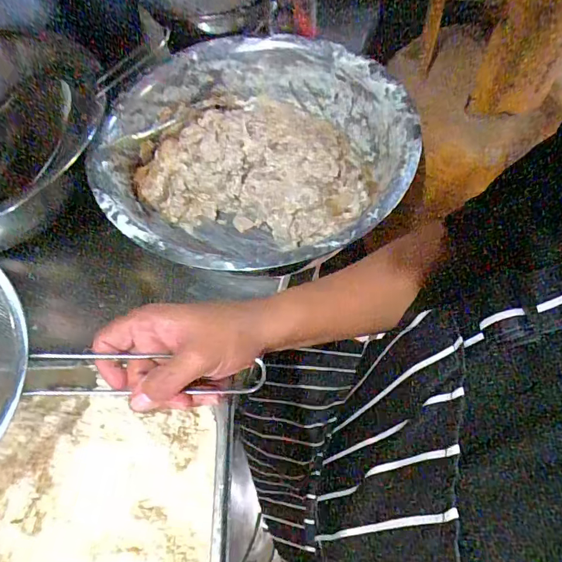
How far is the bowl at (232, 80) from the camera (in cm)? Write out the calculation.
Endpoints: (87, 153), (422, 151)
Physical size ~ 39.8 cm
Size in the image = sqrt((422 - 87)**2 + (153 - 151)**2) = 335 px
Focal length ~ 440 px
Distance = focal length * physical size / size in the image = 440 * 39.8 / 335 = 52.3 cm
